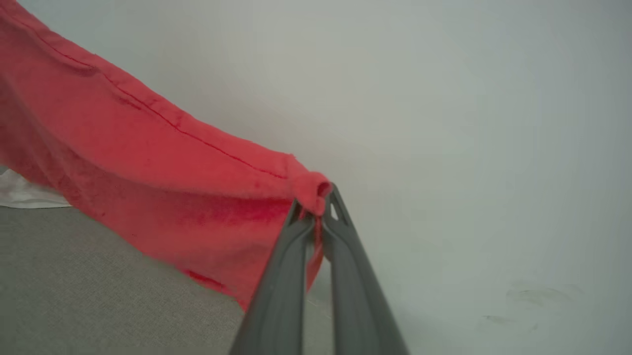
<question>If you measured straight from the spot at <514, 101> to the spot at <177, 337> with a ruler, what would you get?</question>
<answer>roughly 442 mm</answer>
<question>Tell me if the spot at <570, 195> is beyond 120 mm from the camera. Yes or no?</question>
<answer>yes</answer>
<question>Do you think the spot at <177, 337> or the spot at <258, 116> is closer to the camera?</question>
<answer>the spot at <177, 337></answer>
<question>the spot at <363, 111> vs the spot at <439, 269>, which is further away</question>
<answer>the spot at <439, 269></answer>
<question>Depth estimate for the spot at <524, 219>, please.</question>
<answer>roughly 314 mm</answer>
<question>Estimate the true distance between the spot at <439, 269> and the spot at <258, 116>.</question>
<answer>roughly 395 mm</answer>
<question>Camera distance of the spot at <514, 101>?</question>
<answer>roughly 258 mm</answer>
